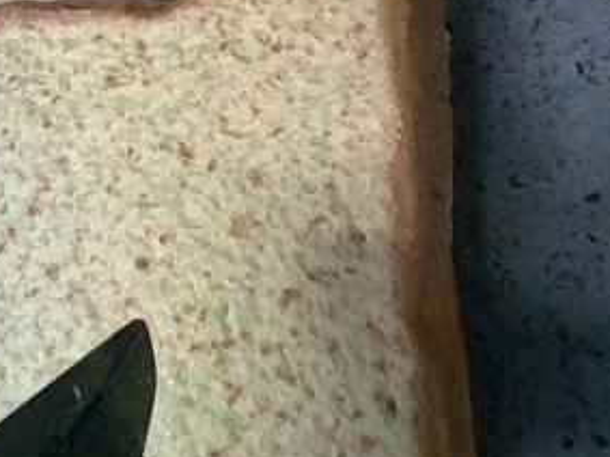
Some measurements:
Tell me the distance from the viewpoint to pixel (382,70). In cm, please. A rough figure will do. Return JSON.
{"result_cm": 12}

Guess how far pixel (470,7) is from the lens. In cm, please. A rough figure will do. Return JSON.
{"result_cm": 14}

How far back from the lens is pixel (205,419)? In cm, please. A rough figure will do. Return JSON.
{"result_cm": 14}

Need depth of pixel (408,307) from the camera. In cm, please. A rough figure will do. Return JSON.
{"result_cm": 12}

